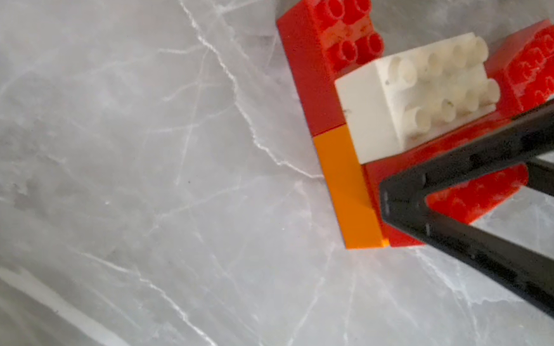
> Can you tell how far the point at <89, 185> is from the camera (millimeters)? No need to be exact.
128 mm
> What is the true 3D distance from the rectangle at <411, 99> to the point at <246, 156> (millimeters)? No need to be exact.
61 mm
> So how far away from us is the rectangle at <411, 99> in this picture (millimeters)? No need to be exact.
171 mm
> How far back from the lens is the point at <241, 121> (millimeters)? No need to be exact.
170 mm
